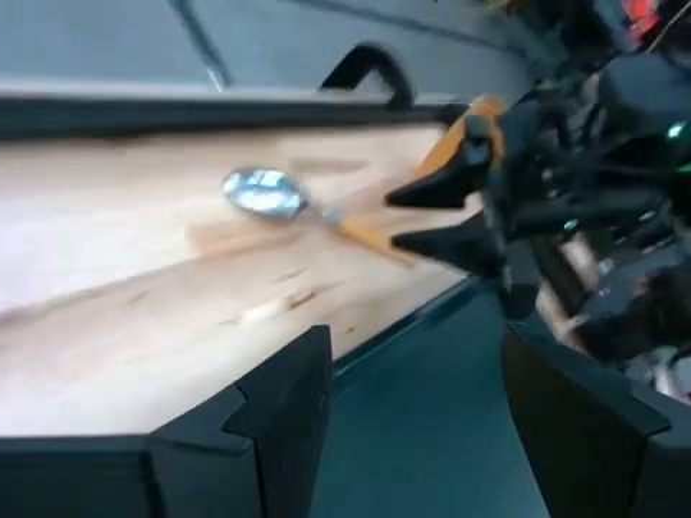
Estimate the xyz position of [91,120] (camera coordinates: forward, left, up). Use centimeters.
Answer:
(29.1, 15.4, 8.4)

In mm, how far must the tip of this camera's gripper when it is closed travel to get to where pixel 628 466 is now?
54

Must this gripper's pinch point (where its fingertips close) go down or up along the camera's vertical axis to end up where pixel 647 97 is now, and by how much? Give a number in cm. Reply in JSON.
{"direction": "up", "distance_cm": 11.1}

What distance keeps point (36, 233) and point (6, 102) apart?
7.4 centimetres

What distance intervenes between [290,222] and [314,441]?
28.8 cm

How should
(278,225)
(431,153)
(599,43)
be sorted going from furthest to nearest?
1. (599,43)
2. (431,153)
3. (278,225)

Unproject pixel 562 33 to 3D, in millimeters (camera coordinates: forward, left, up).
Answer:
(3550, -1697, 1766)

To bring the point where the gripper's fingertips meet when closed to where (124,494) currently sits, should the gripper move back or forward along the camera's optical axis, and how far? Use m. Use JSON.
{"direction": "back", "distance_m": 0.071}

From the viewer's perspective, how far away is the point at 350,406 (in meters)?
0.313

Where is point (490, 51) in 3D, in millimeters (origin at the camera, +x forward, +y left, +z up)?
(3828, -1209, 1736)

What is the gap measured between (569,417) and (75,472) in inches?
2.69

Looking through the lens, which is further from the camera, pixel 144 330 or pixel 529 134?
pixel 529 134

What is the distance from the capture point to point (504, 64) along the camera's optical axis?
3.909m

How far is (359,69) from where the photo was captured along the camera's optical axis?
53.0 centimetres

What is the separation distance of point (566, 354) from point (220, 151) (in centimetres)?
32.2

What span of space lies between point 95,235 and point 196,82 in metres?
1.505

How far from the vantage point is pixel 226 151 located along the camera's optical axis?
362mm

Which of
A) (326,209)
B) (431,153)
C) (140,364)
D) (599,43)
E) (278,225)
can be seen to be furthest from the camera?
(599,43)

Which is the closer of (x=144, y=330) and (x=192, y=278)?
(x=144, y=330)

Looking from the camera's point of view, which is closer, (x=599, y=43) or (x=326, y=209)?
(x=326, y=209)

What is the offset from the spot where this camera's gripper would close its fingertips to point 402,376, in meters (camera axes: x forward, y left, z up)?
(0.246, -0.027, -0.070)

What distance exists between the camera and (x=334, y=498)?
27.4 centimetres

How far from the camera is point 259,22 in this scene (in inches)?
80.48

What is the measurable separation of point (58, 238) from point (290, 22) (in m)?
2.228

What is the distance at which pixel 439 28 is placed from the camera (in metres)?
3.331

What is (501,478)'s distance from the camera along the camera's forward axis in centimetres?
36.3

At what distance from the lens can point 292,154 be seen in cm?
40.7
